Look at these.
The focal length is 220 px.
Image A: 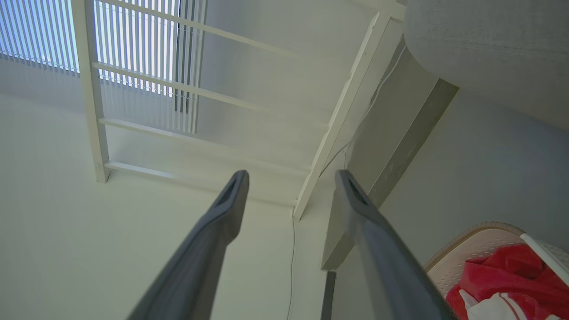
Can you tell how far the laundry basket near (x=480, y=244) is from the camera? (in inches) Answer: About 13.5 in.
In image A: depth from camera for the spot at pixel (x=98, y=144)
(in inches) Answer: About 30.6 in.
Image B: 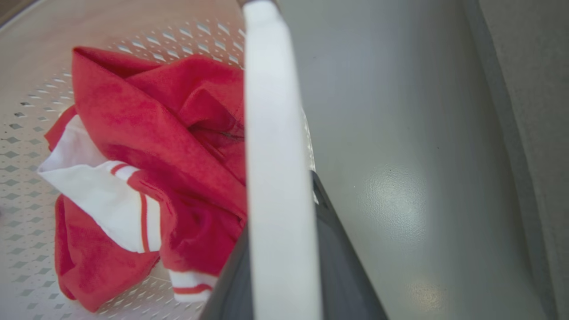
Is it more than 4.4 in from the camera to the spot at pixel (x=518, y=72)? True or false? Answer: True.
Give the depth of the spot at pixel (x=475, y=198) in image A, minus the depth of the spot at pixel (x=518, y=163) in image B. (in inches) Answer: 11.9 in.
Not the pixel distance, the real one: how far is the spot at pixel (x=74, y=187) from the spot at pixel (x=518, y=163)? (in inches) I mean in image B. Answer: About 12.9 in.
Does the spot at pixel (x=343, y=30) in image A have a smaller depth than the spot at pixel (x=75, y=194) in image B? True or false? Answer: False.
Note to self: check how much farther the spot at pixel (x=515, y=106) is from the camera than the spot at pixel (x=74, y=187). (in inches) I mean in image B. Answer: About 0.9 in.
